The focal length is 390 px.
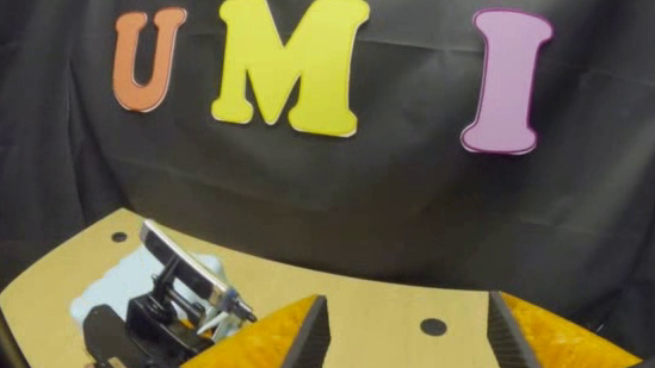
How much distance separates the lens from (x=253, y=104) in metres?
0.820

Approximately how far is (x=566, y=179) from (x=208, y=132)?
2.783 feet

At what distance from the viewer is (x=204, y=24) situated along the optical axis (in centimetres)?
82.7

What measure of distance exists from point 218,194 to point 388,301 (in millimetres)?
496

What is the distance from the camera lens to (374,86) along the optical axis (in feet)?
2.375

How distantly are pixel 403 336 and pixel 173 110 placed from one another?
0.820 meters

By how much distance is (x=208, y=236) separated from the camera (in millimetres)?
991

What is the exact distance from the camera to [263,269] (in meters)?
0.894

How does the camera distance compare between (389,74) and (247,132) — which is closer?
(389,74)

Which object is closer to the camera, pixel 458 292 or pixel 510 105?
pixel 510 105

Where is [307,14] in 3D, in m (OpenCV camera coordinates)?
(-0.058, -0.398, 0.719)

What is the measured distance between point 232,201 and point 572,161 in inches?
31.62

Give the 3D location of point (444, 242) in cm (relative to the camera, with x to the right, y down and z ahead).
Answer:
(25.4, 15.2, 79.9)

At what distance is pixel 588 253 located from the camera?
745mm

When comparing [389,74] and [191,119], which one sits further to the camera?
[191,119]

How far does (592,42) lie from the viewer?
599 millimetres

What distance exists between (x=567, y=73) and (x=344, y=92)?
1.547 feet

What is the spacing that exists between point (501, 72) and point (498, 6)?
16.1cm

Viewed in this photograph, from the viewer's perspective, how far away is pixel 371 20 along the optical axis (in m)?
0.690

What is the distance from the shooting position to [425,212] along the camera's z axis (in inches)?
30.92

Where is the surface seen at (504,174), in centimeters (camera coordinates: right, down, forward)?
(36.6, -1.7, 72.1)
